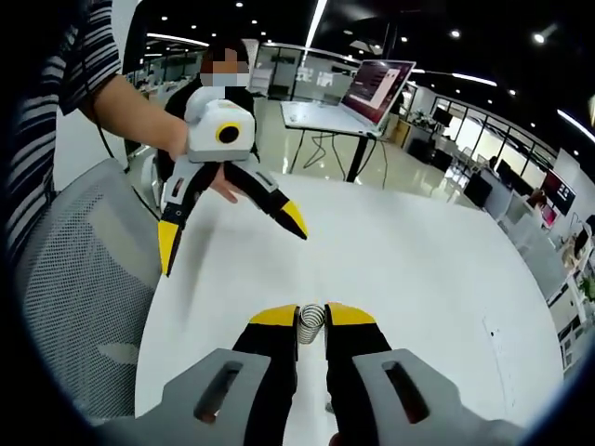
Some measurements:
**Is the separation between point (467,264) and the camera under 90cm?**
Yes

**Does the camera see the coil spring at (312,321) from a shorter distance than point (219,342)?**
Yes

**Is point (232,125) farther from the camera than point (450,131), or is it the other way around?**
Point (450,131)

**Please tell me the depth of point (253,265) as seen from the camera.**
28cm

